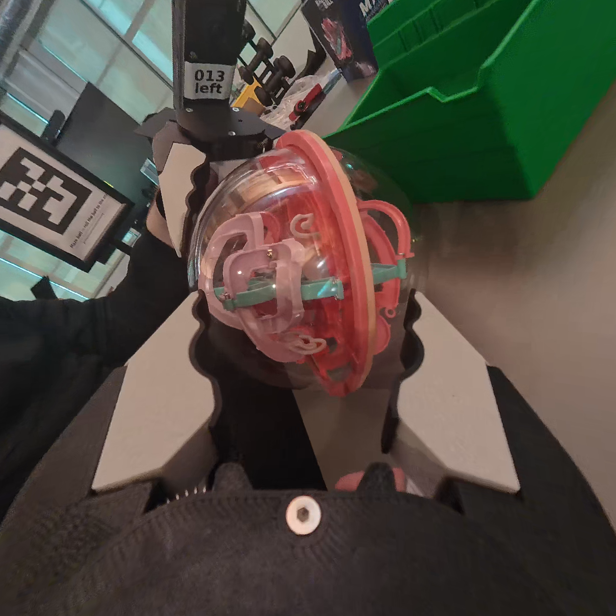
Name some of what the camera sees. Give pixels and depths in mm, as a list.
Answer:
- dark printed box (346, 29): 542 mm

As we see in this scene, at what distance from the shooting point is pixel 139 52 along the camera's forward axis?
158.41 inches

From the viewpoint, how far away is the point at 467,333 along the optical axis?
18.5cm

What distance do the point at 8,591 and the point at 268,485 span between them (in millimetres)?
217

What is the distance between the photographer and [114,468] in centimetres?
5.8

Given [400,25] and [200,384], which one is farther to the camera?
[400,25]

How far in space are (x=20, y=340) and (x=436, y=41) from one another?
0.596 metres

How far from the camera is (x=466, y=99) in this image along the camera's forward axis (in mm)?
159

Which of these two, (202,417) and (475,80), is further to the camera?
(475,80)

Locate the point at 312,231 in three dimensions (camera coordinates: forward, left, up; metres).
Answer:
(0.135, -0.001, 0.035)

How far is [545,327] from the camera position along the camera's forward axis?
0.157 m

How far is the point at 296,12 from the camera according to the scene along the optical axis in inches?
168.81

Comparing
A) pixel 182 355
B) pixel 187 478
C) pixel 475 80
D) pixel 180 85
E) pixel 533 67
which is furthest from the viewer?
pixel 475 80

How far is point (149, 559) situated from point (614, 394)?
0.178 meters

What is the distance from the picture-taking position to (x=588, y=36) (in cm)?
17.0

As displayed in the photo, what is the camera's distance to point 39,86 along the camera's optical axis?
3.648m

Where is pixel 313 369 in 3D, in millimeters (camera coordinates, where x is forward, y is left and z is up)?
(151, -2, -33)

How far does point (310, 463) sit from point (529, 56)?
0.280 metres
